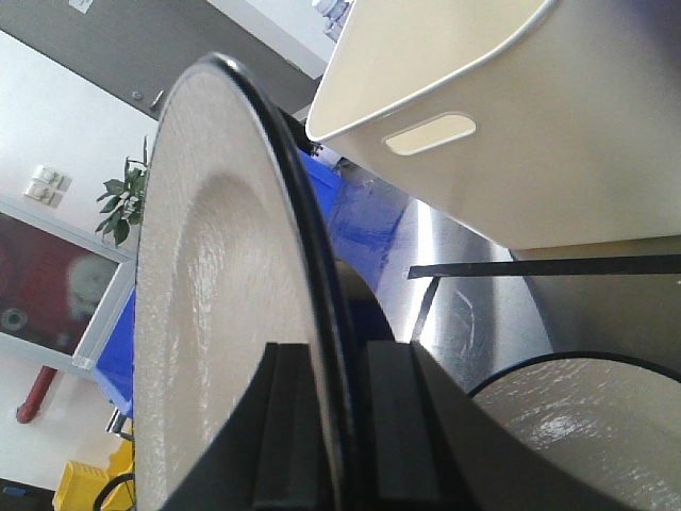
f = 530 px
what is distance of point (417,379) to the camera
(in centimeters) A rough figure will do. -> 10
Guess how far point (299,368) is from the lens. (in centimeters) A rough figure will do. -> 10
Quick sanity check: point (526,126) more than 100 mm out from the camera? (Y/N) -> Y
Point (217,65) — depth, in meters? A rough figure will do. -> 0.13
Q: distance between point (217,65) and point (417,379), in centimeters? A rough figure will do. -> 9
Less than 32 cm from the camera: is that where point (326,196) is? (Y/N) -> N
